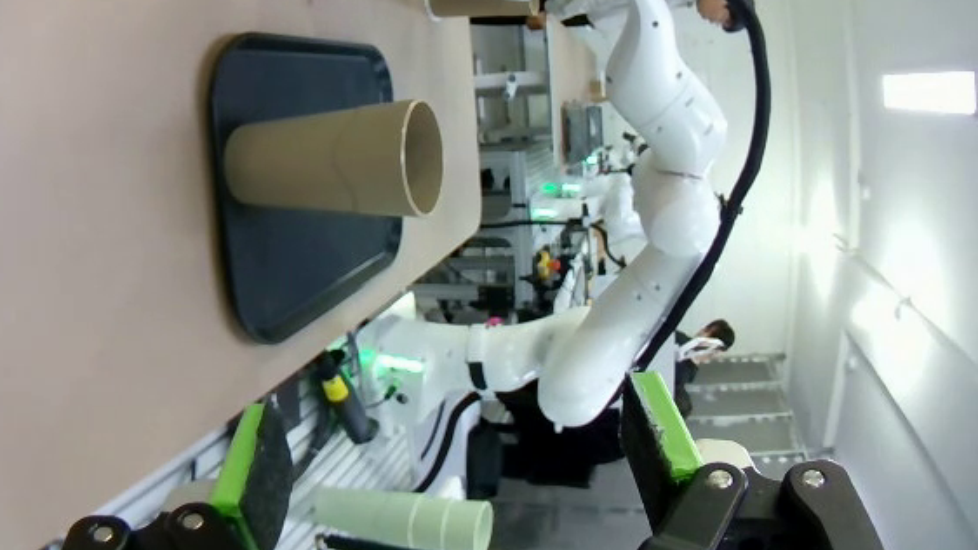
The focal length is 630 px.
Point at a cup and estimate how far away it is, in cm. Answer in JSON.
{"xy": [369, 159], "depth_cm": 42.2}
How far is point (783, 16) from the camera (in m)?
4.20
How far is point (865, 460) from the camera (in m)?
2.93
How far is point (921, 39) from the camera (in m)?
2.50
